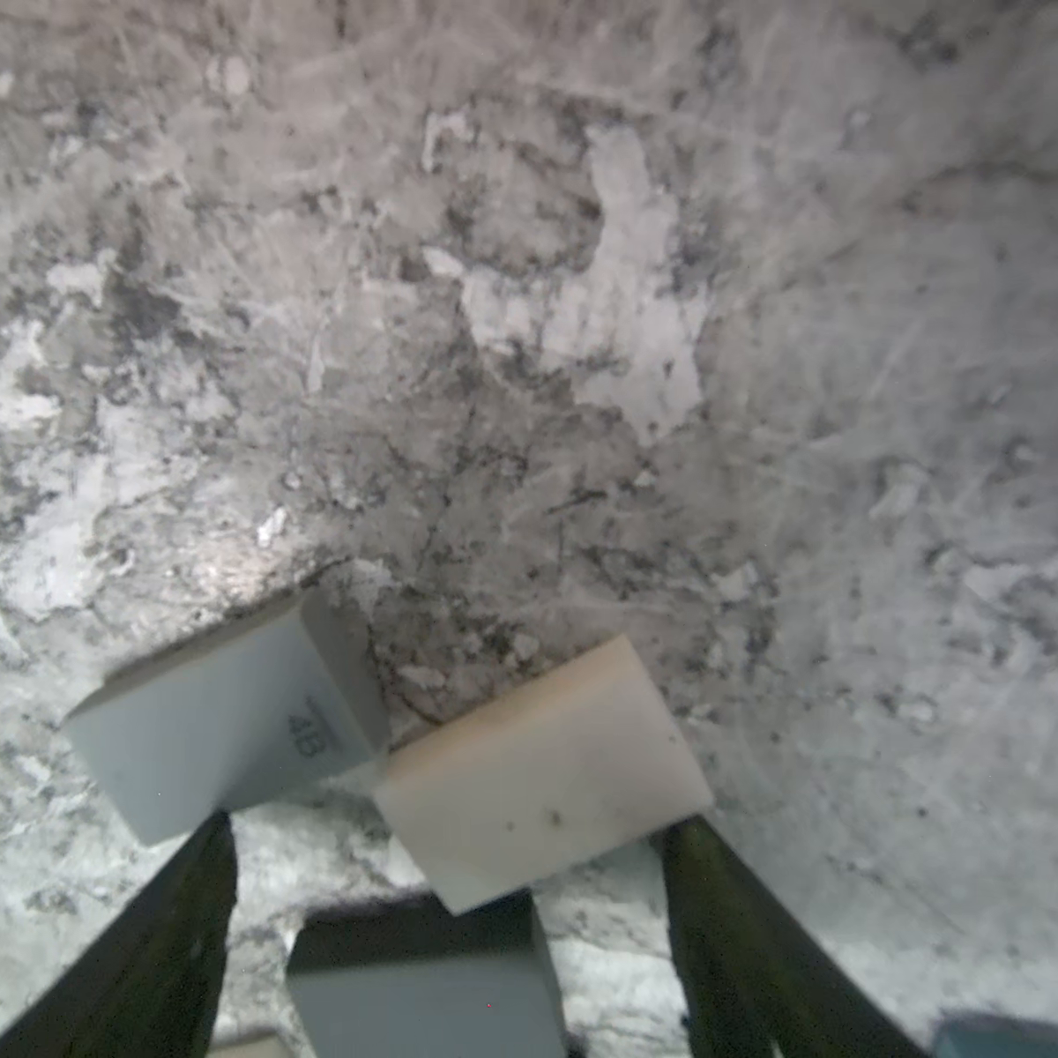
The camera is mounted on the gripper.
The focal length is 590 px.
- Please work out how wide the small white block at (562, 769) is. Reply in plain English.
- 0.026m
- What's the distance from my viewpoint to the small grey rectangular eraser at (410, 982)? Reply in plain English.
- Roughly 0.099m from the viewpoint.
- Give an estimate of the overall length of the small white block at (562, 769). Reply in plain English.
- Estimated 0.044m.
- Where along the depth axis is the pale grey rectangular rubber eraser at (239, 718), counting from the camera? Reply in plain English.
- Estimated at 0.088m.
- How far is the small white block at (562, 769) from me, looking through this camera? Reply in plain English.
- That's 0.085m.
